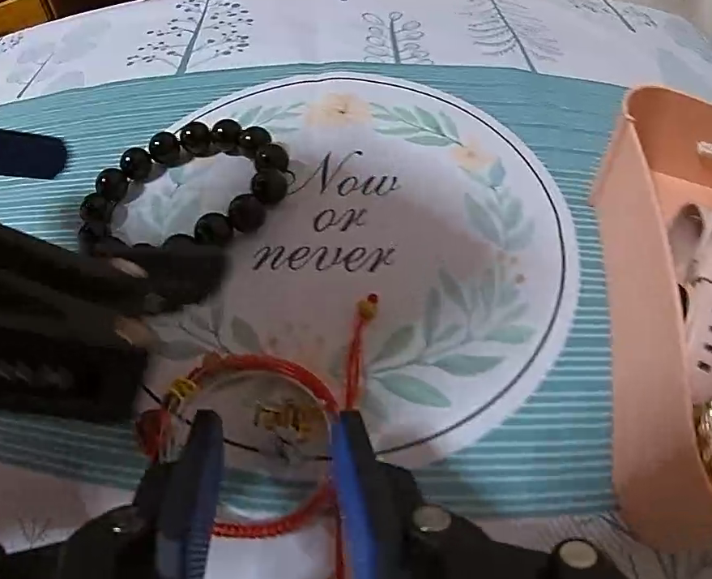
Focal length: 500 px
What's farther from the viewpoint: the surface at column 240, row 83 or the surface at column 138, row 280?
[1] the surface at column 240, row 83 [2] the surface at column 138, row 280
-> 1
Give the 3D distance separating the surface at column 138, row 280 and the surface at column 212, row 1.
[1] 3.8cm [2] 31.2cm [3] 15.4cm [4] 7.6cm
-> 2
Is the surface at column 566, row 143 or the surface at column 212, row 1 the nearer one?
[1] the surface at column 212, row 1 [2] the surface at column 566, row 143
-> 2
How far into the scene is the surface at column 437, row 206, counting from the camera?
[1] 12.5cm [2] 20.0cm
-> 2
i need the depth for the surface at column 526, row 560
[1] 16.1cm [2] 34.4cm [3] 7.5cm [4] 73.6cm
-> 3
camera to the surface at column 95, row 160 distance pls
[1] 42.0cm [2] 22.3cm [3] 79.0cm [4] 11.9cm
-> 2
How far does the surface at column 437, row 206 sit from the surface at column 95, row 160?
[1] 9.2cm [2] 17.0cm
-> 2
